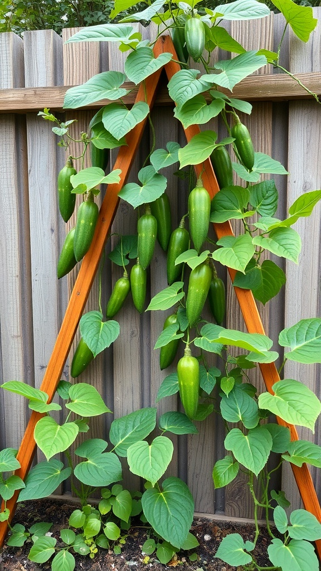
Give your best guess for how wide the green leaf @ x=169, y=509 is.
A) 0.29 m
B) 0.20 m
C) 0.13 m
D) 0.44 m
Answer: C) 0.13 m
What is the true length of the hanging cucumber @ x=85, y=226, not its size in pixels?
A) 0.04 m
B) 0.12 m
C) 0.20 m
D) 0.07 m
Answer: C) 0.20 m
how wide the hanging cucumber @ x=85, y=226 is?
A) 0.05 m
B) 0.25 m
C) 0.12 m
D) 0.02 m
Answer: A) 0.05 m
